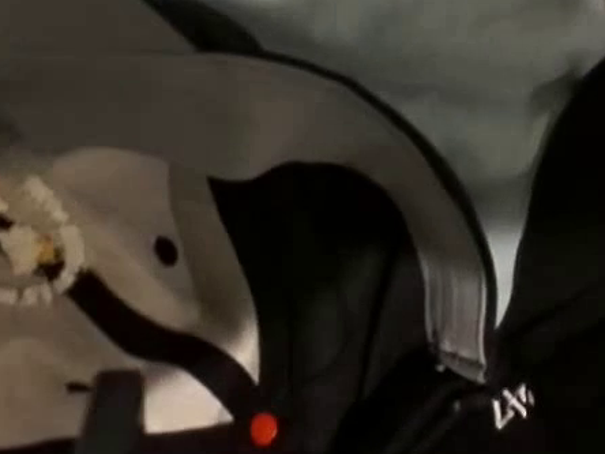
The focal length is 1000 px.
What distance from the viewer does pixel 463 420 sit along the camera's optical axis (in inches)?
12.48

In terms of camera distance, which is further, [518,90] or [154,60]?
[518,90]

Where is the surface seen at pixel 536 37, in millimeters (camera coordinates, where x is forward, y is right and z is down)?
(326, 73, -59)

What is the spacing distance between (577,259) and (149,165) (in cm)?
13.4

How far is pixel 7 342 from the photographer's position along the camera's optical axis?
0.989 feet

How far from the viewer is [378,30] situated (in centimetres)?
31.6

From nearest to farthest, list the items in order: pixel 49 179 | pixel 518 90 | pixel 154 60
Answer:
pixel 154 60, pixel 49 179, pixel 518 90

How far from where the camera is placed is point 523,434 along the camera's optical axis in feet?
0.997

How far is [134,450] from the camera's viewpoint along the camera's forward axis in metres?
0.130

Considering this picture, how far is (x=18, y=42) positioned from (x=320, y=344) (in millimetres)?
129

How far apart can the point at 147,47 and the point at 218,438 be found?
12.8cm

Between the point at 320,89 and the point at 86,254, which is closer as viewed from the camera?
the point at 320,89

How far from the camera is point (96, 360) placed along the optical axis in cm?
30.8

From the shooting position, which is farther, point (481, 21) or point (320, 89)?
point (481, 21)

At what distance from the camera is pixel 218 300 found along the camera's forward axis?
1.031ft

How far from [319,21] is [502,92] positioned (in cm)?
6.3

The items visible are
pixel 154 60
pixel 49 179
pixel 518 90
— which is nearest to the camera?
pixel 154 60

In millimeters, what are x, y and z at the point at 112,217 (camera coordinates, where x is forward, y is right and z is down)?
(302, -58, -3)

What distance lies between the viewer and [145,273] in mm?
308

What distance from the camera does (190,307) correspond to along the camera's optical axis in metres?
0.312

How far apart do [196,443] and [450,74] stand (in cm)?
14.2

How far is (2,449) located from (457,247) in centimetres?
15.4

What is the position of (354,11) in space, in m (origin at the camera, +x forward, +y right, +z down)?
(0.314, 0.015, -0.065)
